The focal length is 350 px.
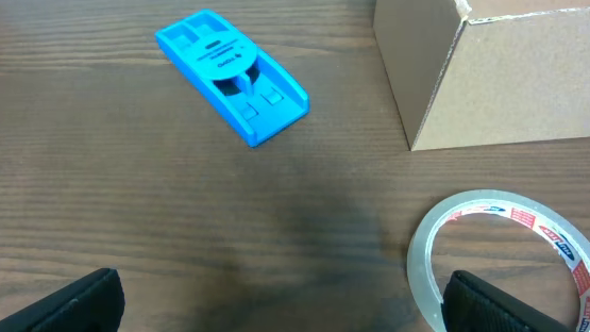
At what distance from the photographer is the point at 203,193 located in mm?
220

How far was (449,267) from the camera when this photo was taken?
0.189 meters

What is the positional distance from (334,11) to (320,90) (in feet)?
0.337

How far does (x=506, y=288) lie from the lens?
18.2 cm

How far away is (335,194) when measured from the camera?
216 millimetres

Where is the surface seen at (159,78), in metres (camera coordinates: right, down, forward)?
(-0.112, -0.073, 0.281)

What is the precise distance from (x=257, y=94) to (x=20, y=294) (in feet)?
0.628

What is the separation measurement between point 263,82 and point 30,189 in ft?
0.586

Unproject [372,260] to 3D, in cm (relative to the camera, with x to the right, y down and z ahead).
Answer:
(4.3, 5.2, 19.3)

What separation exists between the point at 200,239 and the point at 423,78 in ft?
0.523

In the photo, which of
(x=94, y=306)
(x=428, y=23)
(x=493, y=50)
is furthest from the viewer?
(x=428, y=23)

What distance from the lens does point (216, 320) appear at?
17.8cm

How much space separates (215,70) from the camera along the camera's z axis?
245 millimetres

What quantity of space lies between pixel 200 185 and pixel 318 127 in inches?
3.57

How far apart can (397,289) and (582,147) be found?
6.20 inches

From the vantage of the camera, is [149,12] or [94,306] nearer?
[94,306]

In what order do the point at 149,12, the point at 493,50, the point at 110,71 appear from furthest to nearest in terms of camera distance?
the point at 149,12 → the point at 110,71 → the point at 493,50

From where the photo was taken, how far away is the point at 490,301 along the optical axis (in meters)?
0.079

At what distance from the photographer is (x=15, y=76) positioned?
292 millimetres

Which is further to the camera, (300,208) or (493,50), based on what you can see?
(300,208)

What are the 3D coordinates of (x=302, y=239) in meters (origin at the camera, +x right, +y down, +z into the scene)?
(0.004, 0.043, 0.201)

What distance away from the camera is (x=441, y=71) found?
0.573 feet
